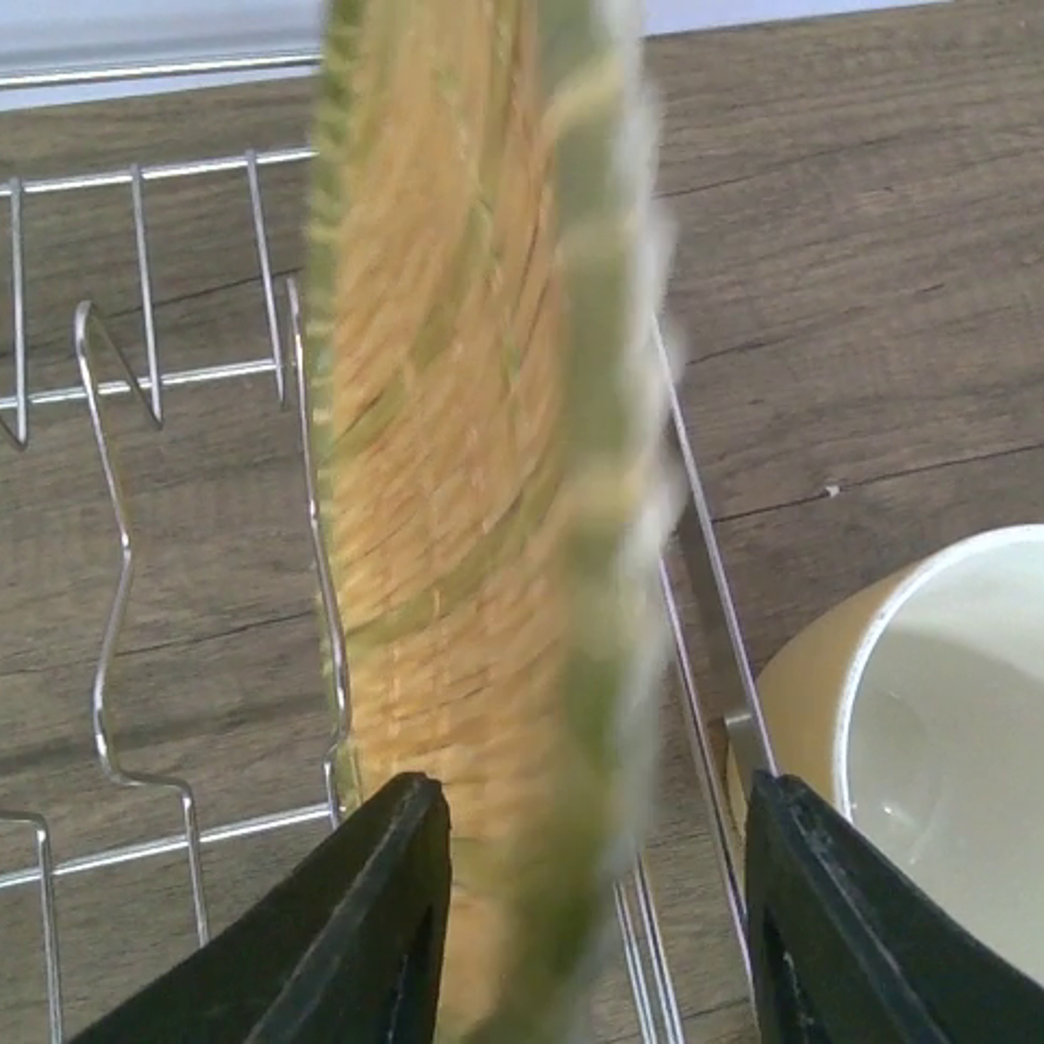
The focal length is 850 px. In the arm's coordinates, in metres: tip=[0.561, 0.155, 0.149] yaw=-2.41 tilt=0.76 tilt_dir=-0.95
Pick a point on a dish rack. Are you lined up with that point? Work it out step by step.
Dish rack: at (727, 712)
Where the gripper would land if it went straight down: (547, 812)
Gap right in the picture ~ 0.047 m
Gap up in the picture ~ 0.025 m
Picture right, in the arm's axes = (cos(yaw), sin(yaw)) = (cos(-2.41), sin(-2.41)) = (-0.744, -0.668)
Picture up, in the arm's axes = (-sin(yaw), cos(yaw)) = (0.668, -0.744)
Move = gap right * picture right + gap up * picture up = 0.047 * (-0.744, -0.668) + 0.025 * (0.668, -0.744) = (-0.018, -0.050) m
Target = tip + move = (0.561, 0.155) + (-0.018, -0.050) = (0.543, 0.105) m
Distance to move = sqrt((-0.018)**2 + (-0.050)**2) = 0.053 m
Lined up (within 0.02 m)? 0.053 >= 0.02, so no
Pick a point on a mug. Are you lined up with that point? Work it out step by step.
Mug: at (1040, 716)
Where the gripper would land if it went straight down: (547, 812)
Gap right in the picture ~ 0.105 m
Gap up in the picture ~ 0.020 m
Picture right, in the arm's axes = (cos(yaw), sin(yaw)) = (cos(-2.41), sin(-2.41)) = (-0.744, -0.668)
Picture up, in the arm's axes = (-sin(yaw), cos(yaw)) = (0.668, -0.744)
Move = gap right * picture right + gap up * picture up = 0.105 * (-0.744, -0.668) + 0.020 * (0.668, -0.744) = (-0.065, -0.085) m
Target = tip + move = (0.561, 0.155) + (-0.065, -0.085) = (0.496, 0.070) m
Distance to move = sqrt((-0.065)**2 + (-0.085)**2) = 0.107 m
Lined up (within 0.02 m)? 0.107 >= 0.02, so no
